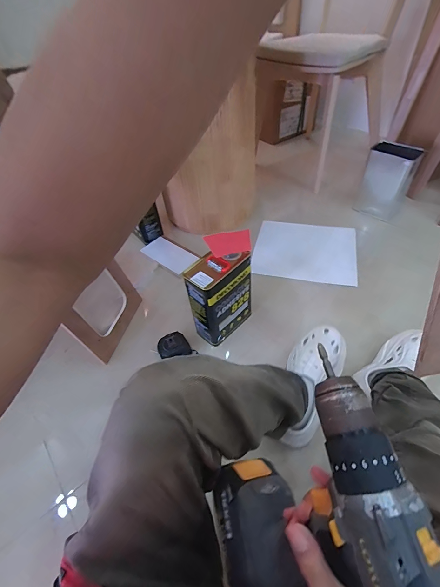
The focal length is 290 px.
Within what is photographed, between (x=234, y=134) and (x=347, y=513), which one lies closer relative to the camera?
(x=347, y=513)

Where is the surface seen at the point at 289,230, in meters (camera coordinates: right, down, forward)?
(0.262, -0.239, 1.106)

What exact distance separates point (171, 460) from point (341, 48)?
4.496ft

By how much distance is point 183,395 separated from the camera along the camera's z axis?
288mm

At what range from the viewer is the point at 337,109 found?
4.446 feet

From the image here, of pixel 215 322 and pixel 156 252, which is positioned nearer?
pixel 215 322

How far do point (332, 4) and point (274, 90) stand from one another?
14.22 inches

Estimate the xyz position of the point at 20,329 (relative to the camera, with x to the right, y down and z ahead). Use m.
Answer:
(-0.097, 0.017, 0.142)

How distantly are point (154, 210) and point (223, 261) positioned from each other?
0.511 m

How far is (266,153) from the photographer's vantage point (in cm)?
147.4

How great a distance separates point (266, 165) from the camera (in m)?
1.416

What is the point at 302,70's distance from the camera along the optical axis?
1080 mm

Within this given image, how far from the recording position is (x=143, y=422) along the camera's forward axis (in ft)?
0.893

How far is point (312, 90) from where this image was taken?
1.513m

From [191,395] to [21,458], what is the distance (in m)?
0.878

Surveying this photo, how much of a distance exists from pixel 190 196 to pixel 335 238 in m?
0.551

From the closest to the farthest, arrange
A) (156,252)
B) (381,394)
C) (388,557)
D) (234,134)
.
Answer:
1. (388,557)
2. (381,394)
3. (234,134)
4. (156,252)

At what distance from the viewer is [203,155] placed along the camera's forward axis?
927 millimetres

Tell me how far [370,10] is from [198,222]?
44.93 inches

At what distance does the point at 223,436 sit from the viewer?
349 mm

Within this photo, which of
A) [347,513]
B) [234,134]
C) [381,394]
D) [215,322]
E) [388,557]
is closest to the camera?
[388,557]

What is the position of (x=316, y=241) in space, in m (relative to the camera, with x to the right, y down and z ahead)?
(0.354, -0.191, 1.076)

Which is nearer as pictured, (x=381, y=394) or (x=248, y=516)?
(x=248, y=516)
